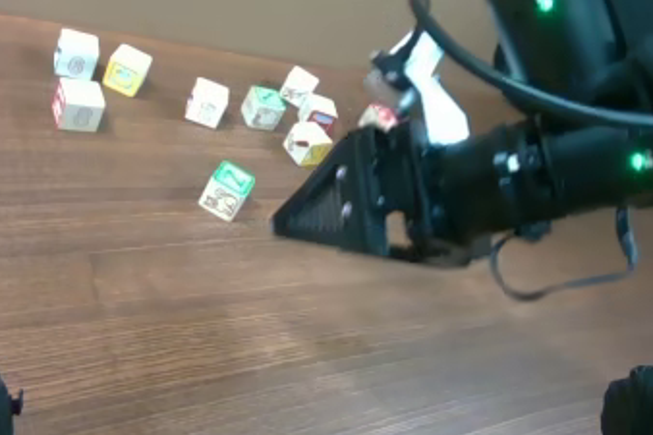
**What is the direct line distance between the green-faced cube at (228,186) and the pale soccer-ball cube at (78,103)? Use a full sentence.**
As the crow flies, the green-faced cube at (228,186) to the pale soccer-ball cube at (78,103) is 5.1 inches.

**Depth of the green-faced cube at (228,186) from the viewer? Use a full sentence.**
The distance from the camera to the green-faced cube at (228,186) is 19.1 inches.

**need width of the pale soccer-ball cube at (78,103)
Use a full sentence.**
The estimated width of the pale soccer-ball cube at (78,103) is 1.4 inches.

